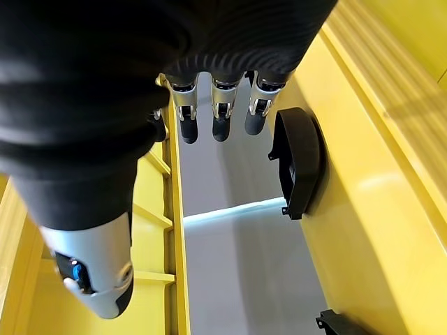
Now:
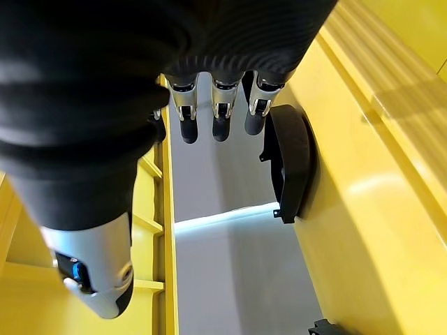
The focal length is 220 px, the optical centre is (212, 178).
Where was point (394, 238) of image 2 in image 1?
[399, 238]
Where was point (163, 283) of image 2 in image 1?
[174, 275]
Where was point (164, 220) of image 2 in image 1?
[173, 215]
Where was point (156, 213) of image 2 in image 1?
[165, 209]
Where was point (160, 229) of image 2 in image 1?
[170, 224]
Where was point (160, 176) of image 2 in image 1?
[168, 172]
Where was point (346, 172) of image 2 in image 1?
[354, 175]
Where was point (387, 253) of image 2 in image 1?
[393, 252]
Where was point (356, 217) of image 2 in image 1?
[363, 217]
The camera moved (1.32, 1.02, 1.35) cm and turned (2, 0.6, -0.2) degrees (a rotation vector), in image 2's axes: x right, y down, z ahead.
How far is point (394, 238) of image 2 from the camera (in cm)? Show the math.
In image 1: (399, 238)
Lens distortion: small
Without the rotation = (399, 238) rotated by (-2, -0.6, 0.2) degrees = (397, 246)
Parallax in y = 246 − 238 = 8 px, too small to triangulate
Estimated depth ≈ 15.0 cm
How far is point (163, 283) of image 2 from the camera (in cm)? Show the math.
In image 1: (174, 275)
Lens distortion: small
Without the rotation = (174, 275) rotated by (-2, -0.6, 0.2) degrees = (171, 284)
Parallax in x = 171 − 163 = 8 px, too small to triangulate
Estimated depth ≈ 45.9 cm
